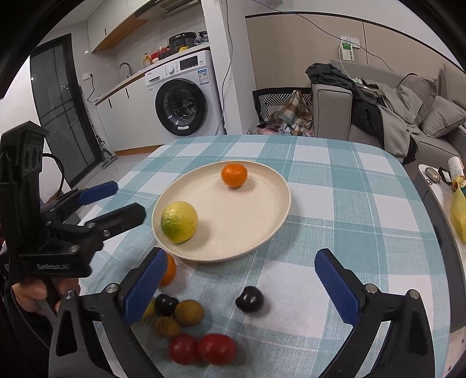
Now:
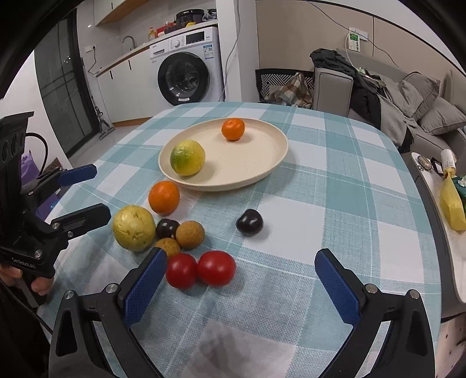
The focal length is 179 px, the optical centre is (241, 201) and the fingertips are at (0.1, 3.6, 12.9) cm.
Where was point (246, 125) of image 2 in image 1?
[244, 169]
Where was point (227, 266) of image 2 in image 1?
[226, 348]
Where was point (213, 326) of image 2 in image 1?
out of view
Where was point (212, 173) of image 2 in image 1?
[208, 236]
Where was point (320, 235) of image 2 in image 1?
[326, 303]
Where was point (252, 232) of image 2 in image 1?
[252, 311]
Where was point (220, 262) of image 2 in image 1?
[220, 345]
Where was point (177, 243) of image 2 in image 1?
[177, 322]
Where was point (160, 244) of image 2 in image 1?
[160, 323]
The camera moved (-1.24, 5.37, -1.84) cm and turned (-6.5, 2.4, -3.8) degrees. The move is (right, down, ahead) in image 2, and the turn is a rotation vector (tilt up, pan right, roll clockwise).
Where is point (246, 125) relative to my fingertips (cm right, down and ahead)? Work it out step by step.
Same point in image 1: (244, 169)
Lens distortion: too large to triangulate
Depth ≈ 31.6 cm
Right of the camera ≈ 1.0 cm
Down from the camera ≈ -14.4 cm
From the fingertips = (right, down, depth) − fingertips = (1.0, -14.4, 31.6) − (0.1, 3.6, 12.9) = (0.9, -18.0, 18.7) cm
Between the fingers? no
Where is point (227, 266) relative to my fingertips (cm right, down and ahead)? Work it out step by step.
Same point in image 1: (226, 348)
Lens distortion: too large to triangulate
Depth ≈ 13.3 cm
Right of the camera ≈ -1.1 cm
Down from the camera ≈ 5.1 cm
From the fingertips = (right, down, depth) − fingertips = (-1.1, 5.1, 13.3) − (0.1, 3.6, 12.9) = (-1.2, 1.5, 0.4) cm
Between the fingers? maybe
